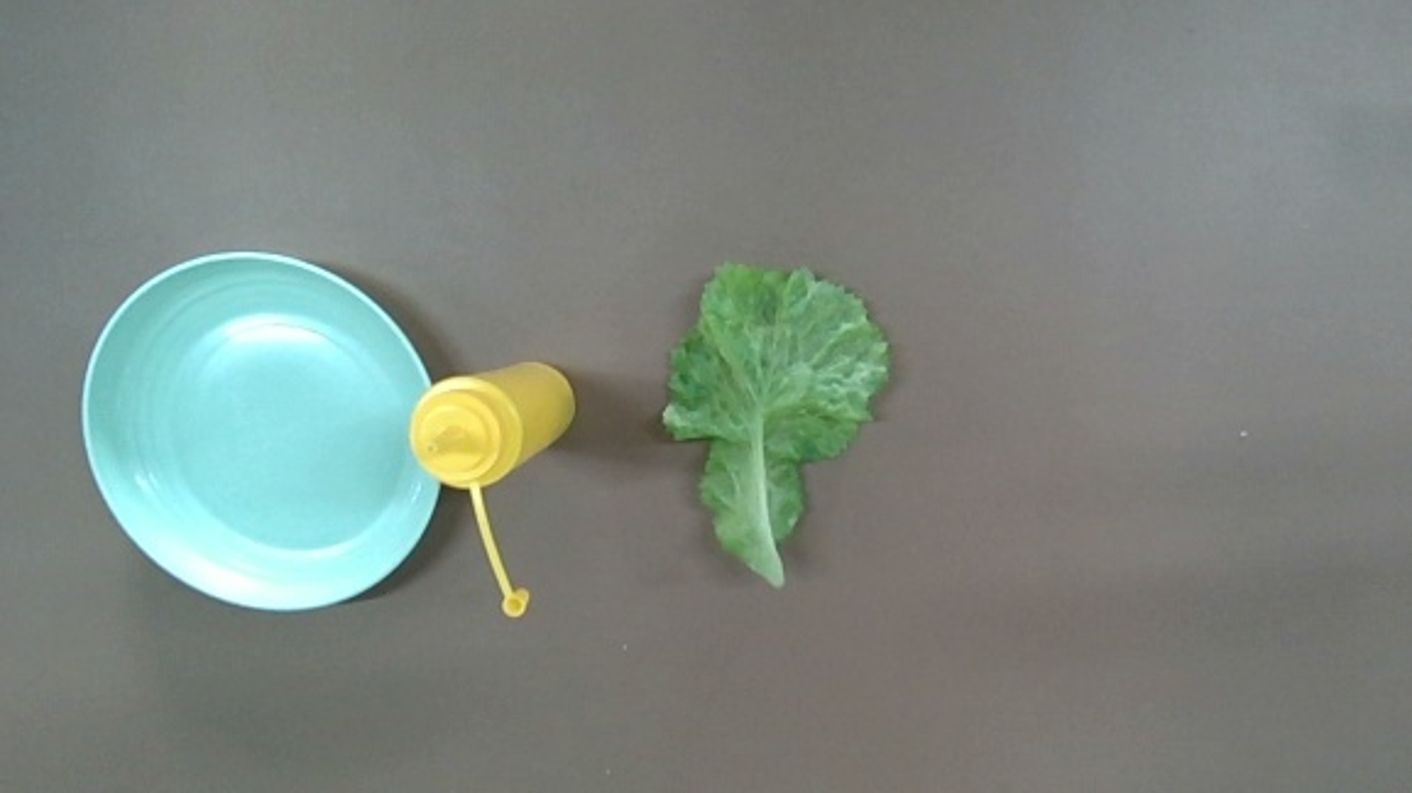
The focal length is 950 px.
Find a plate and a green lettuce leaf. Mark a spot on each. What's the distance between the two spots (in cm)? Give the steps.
Plate: at (253, 387), depth ≈ 53.1 cm
Green lettuce leaf: at (779, 368), depth ≈ 51.4 cm
Offset in the image plane ≈ 29.8 cm
Depth offset = 53.1 - 51.4 = 1.7 cm
Distance = √(offset in the image plane² + depth offset²) = √(29.8² + 1.7²) = 29.8 cm
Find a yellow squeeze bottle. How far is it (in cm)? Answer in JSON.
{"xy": [480, 424], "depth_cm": 39.0}
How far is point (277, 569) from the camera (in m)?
0.544
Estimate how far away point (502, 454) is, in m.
0.399
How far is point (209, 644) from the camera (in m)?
0.569
